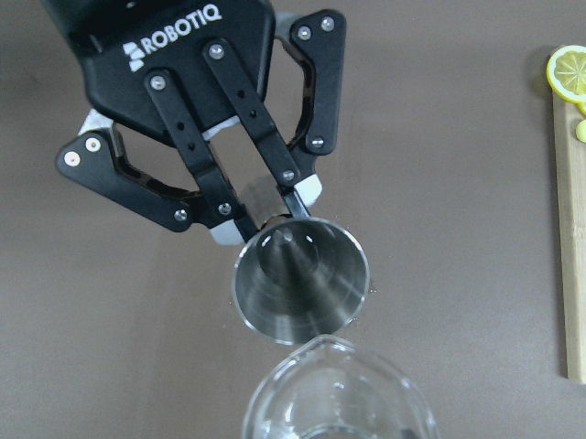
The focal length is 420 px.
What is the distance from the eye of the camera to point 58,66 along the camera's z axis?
36.8 cm

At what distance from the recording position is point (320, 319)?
0.526ft

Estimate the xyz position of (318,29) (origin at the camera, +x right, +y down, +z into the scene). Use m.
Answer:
(0.010, -0.078, 0.175)

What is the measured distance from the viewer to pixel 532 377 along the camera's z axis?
40.5 centimetres

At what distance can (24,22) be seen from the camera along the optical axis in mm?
367

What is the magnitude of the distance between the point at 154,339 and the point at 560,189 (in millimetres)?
408

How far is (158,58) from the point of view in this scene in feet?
0.550

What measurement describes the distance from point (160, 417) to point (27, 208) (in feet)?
0.690

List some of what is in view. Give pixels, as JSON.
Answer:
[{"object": "glass cup", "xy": [334, 398]}]

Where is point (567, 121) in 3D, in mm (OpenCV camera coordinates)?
(266, -95, 411)

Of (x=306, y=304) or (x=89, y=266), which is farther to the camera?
(x=89, y=266)

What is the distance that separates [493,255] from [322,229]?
12.37 inches

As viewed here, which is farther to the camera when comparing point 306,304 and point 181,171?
point 181,171

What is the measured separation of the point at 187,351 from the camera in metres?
0.365

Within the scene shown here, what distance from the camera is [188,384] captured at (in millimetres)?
363

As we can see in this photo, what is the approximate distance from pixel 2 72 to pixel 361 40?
322 mm

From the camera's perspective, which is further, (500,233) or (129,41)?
(500,233)

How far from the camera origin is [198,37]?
0.552 feet
